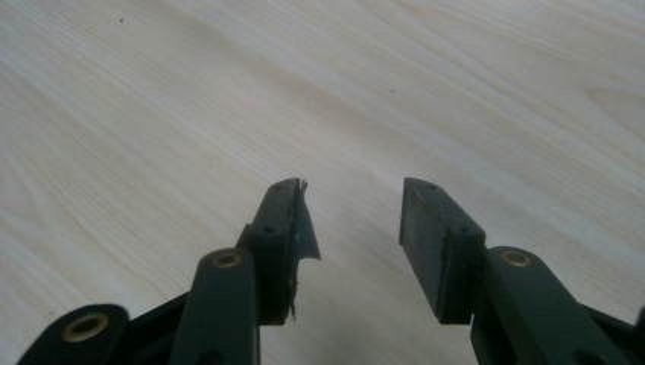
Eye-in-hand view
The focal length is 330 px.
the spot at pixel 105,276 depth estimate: 6 inches
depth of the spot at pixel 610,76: 6 inches
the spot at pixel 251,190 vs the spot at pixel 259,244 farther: the spot at pixel 251,190
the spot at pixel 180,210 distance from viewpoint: 6 inches
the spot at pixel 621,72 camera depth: 6 inches
